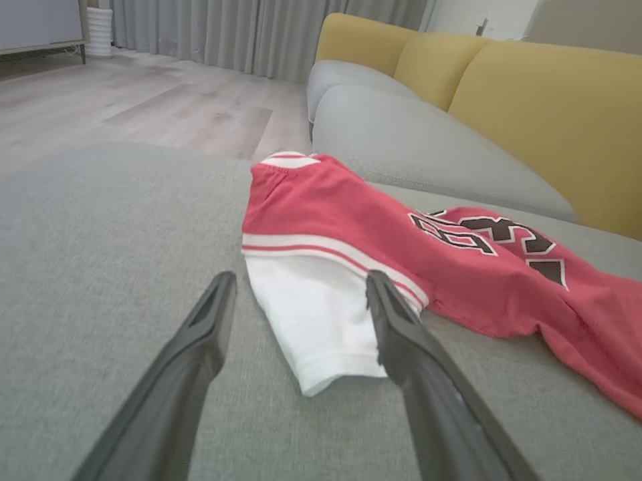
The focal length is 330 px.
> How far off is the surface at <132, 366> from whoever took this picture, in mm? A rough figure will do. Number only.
181
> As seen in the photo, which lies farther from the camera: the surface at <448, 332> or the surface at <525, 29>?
surface at <525, 29>
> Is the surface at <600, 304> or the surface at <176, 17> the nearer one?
surface at <600, 304>
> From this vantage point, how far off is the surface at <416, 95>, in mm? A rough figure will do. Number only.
1844
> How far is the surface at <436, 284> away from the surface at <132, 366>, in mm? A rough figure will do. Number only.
217
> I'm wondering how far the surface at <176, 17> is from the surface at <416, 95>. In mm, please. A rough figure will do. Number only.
2726
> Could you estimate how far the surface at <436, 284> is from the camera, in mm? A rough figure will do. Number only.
257
